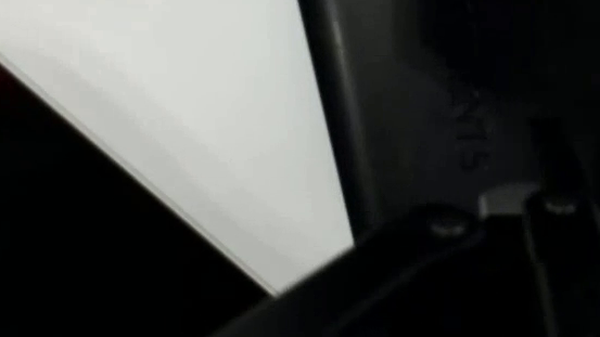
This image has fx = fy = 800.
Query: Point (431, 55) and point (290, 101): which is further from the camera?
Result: point (290, 101)
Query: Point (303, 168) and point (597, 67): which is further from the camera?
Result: point (303, 168)
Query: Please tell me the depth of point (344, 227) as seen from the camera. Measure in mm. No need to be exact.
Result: 239
